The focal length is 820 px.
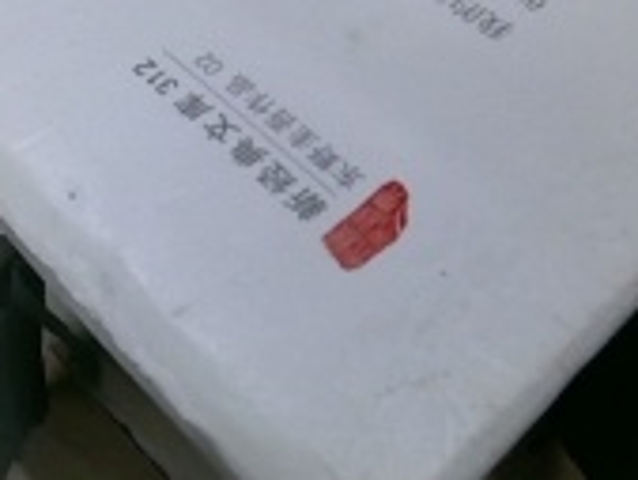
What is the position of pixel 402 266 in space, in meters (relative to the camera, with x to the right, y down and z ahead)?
(0.006, 0.002, 0.064)

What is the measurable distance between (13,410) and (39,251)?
0.073ft

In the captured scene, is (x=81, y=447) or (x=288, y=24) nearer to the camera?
(x=288, y=24)

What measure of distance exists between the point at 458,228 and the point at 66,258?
3.0 centimetres

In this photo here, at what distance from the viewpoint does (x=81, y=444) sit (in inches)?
3.85

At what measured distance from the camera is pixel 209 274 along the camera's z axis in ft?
0.205

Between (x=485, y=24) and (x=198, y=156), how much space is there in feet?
0.093

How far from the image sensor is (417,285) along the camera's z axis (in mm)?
63

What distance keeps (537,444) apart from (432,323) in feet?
0.177

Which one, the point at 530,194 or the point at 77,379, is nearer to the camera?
the point at 530,194

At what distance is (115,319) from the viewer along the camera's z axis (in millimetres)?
60

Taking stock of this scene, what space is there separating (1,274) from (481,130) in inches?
1.82

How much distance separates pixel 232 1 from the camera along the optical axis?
7.5cm

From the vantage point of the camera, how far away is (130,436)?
99mm

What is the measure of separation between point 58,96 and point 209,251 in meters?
0.020

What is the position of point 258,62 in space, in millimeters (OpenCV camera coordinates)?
(-5, -15, 72)

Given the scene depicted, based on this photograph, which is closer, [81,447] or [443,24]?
[443,24]

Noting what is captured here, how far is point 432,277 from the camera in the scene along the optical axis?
0.063 meters

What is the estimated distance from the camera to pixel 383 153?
68mm

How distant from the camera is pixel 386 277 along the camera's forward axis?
63 millimetres

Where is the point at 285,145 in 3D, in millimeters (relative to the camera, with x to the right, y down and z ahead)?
(-3, -8, 68)
